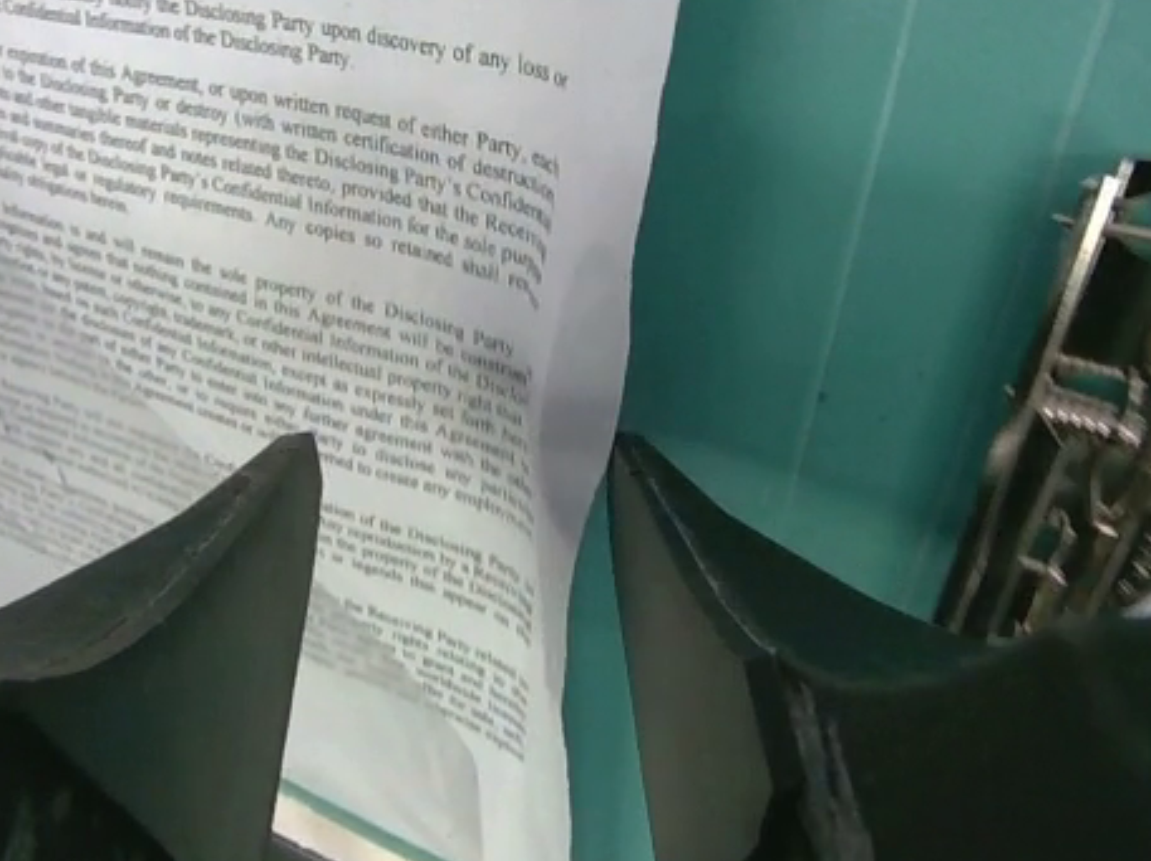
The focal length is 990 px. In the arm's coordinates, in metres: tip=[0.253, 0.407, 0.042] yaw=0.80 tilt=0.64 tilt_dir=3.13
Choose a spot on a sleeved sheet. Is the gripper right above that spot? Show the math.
Sleeved sheet: pixel (270, 99)
Where the gripper would land: (526, 396)
Offset right in the image ~ -0.046 m
Offset up in the image ~ 0.047 m
Image right, in the arm's axes = (cos(yaw), sin(yaw)) = (cos(0.80), sin(0.80)) = (0.697, 0.717)
Image up, in the arm's axes = (-sin(yaw), cos(yaw)) = (-0.717, 0.697)
Move = offset right * image right + offset up * image up = -0.046 * (0.697, 0.717) + 0.047 * (-0.717, 0.697) = (-0.066, 0.000) m
Target = tip + move = (0.253, 0.407) + (-0.066, 0.000) = (0.187, 0.407) m
Distance to move = sqrt((-0.066)**2 + 0.000**2) = 0.066 m
Lined up (within 0.02 m)? 0.066 >= 0.02, so no
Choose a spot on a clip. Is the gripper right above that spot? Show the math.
Clip: pixel (1137, 376)
Where the gripper would land: (526, 396)
Offset right in the image ~ 0.084 m
Offset up in the image ~ 0.024 m
Image right, in the arm's axes = (cos(yaw), sin(yaw)) = (cos(0.80), sin(0.80)) = (0.697, 0.717)
Image up, in the arm's axes = (-sin(yaw), cos(yaw)) = (-0.717, 0.697)
Move = offset right * image right + offset up * image up = 0.084 * (0.697, 0.717) + 0.024 * (-0.717, 0.697) = (0.041, 0.077) m
Target = tip + move = (0.253, 0.407) + (0.041, 0.077) = (0.294, 0.484) m
Distance to move = sqrt(0.041**2 + 0.077**2) = 0.087 m
Lined up (within 0.02 m)? 0.087 >= 0.02, so no
